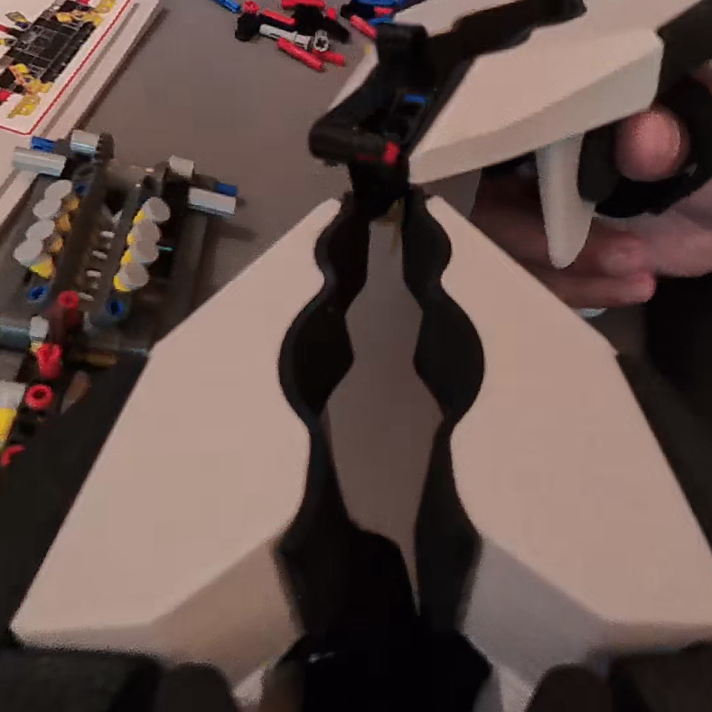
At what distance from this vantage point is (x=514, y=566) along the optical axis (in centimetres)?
7.1

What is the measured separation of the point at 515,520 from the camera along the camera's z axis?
0.075 m

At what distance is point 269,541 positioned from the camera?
7.4cm

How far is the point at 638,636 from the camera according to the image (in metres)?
0.065

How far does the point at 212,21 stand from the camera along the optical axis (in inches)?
13.06

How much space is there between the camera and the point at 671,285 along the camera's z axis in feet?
0.981

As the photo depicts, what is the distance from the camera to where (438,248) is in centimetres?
12.1
